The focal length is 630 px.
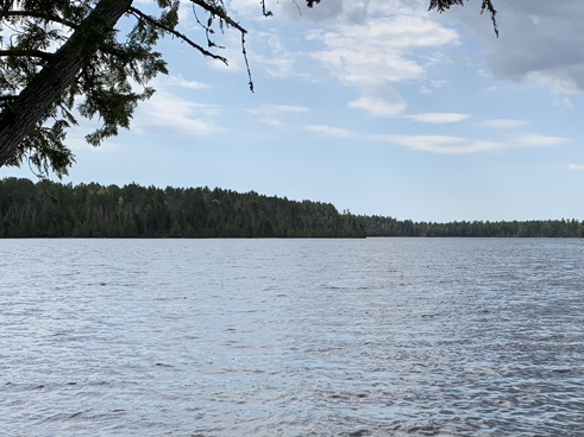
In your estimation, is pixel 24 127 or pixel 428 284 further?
pixel 428 284

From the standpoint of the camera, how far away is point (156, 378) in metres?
18.5

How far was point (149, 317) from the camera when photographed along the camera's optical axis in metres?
32.5

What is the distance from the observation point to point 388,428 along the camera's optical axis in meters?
12.7

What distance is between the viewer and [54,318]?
32662mm

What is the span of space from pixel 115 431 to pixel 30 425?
2.07 metres

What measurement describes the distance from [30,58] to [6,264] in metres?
85.4

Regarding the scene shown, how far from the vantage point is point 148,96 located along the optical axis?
27.3 ft

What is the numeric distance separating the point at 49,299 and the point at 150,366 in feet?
80.7

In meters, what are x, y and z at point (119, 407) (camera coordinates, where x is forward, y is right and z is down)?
(15.29, -3.99, 4.50)

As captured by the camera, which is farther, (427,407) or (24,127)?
(427,407)

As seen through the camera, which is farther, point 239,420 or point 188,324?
point 188,324

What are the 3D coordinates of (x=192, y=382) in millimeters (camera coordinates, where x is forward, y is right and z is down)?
(17685, -2695, 4580)

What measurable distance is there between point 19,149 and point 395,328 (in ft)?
73.2

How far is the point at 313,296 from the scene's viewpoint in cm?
4198

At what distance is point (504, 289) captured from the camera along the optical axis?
151 feet

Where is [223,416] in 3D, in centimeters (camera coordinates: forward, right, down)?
(1409, -149, 442)

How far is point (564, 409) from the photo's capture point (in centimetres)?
1346

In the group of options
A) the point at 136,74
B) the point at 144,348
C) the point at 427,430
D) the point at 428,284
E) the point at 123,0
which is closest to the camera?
the point at 123,0

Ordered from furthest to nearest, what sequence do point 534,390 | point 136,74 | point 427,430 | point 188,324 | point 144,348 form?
1. point 188,324
2. point 144,348
3. point 534,390
4. point 427,430
5. point 136,74

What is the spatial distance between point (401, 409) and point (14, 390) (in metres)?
10.4

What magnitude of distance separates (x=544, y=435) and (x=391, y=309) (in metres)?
23.0

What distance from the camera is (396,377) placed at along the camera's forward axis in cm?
1765
